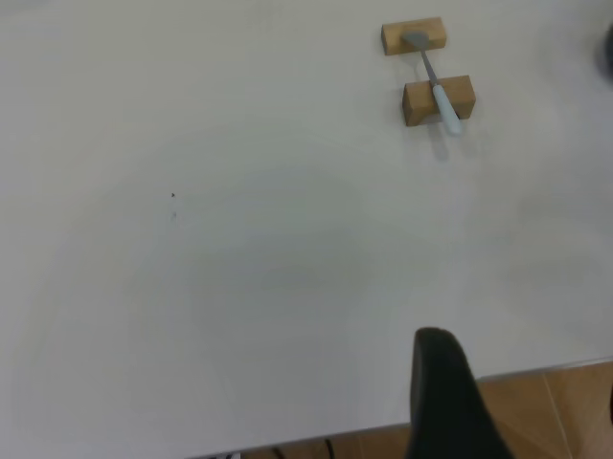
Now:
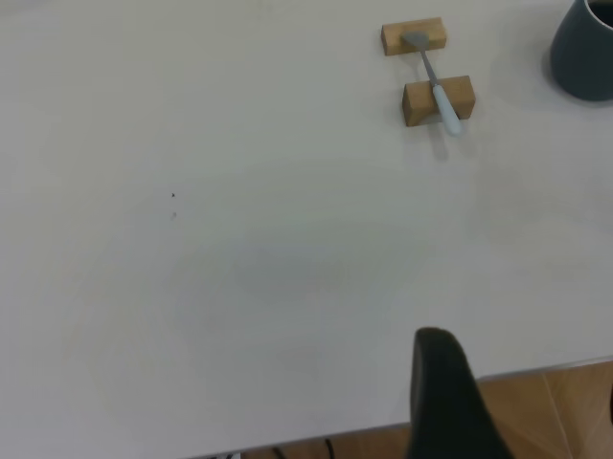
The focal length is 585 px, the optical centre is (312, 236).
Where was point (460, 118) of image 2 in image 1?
[460, 117]
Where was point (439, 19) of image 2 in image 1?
[438, 19]
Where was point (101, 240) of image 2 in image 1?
[100, 240]
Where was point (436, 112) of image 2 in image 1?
[436, 112]
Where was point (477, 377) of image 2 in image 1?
[477, 377]
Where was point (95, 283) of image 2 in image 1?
[94, 283]
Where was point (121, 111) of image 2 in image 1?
[120, 111]
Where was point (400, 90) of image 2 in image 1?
[400, 90]
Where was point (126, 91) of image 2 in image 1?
[126, 91]
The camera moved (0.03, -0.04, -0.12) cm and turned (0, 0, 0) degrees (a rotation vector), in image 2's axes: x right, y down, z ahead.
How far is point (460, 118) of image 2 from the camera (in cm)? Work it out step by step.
In image 1: (460, 117)
Lens distortion: small
Without the rotation = (460, 117) rotated by (0, 0, 0) degrees = (460, 117)
Shift in y = 117 − 118 = -1 px, too small to triangulate
Depth ≈ 57.1 cm
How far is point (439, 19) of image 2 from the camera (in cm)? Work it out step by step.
In image 1: (438, 19)
Lens distortion: small
Without the rotation = (438, 19) rotated by (0, 0, 0) degrees = (438, 19)
Shift in x = 438 − 439 = -1 px, too small to triangulate
Depth ≈ 60.9 cm
